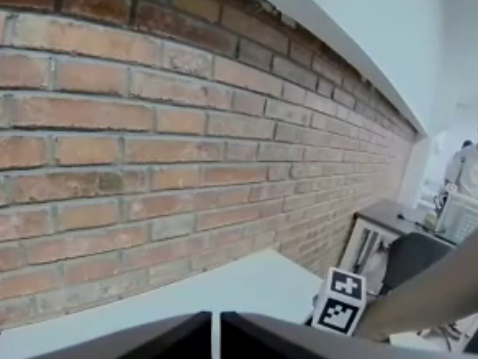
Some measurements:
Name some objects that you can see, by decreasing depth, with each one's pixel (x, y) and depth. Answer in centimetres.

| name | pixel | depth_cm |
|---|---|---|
| grey desk | [380, 223] | 129.6 |
| black office chair | [410, 254] | 110.0 |

